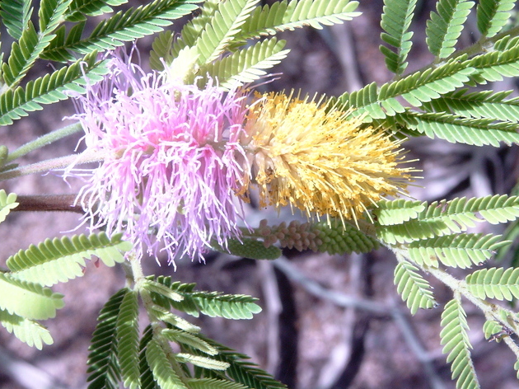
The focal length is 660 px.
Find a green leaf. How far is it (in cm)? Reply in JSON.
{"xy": [140, 17], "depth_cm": 9.6}
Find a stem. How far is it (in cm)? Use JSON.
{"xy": [37, 169], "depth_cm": 9.9}
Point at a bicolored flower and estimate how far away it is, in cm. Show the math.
Pixel: (162, 161)
Edge pixels: (116, 58), (202, 255)
Size in the image = √((202 - 116)² + (255 - 58)²) = 215 px
True size ≈ 3.1 cm
Depth = focal length · true size / size in the image = 660 · 3.1 / 215 = 9.5 cm
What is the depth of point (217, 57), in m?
0.095
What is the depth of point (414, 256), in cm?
9.9
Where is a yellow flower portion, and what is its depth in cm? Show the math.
Pixel: (319, 158)
Edge pixels: (243, 130), (403, 188)
Size in the image = √((403 - 243)² + (188 - 130)²) = 170 px
True size ≈ 2.4 cm
Depth = focal length · true size / size in the image = 660 · 2.4 / 170 = 9.3 cm
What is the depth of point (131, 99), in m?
0.096
